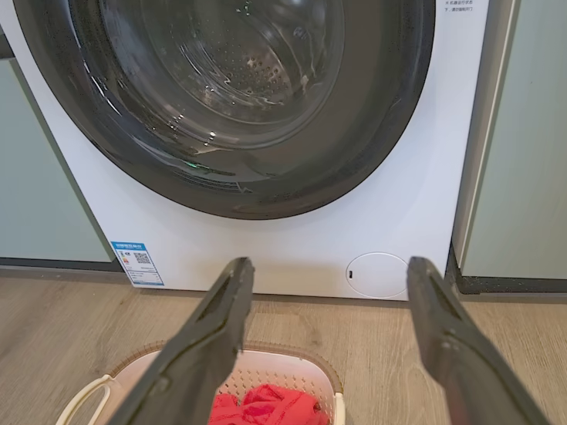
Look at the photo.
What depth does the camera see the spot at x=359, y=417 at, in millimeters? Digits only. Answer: 553
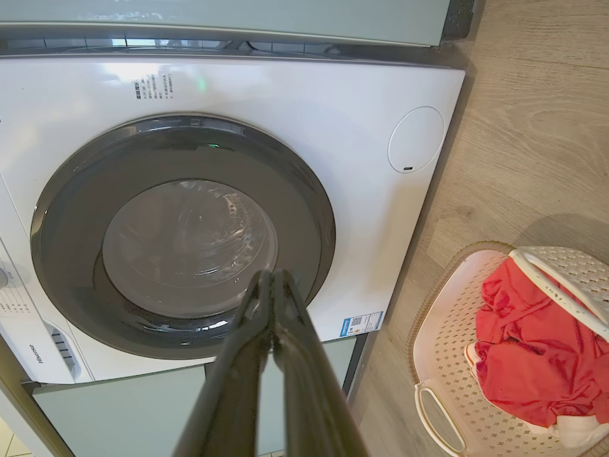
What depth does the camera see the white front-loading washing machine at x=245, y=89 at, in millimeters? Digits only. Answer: 429
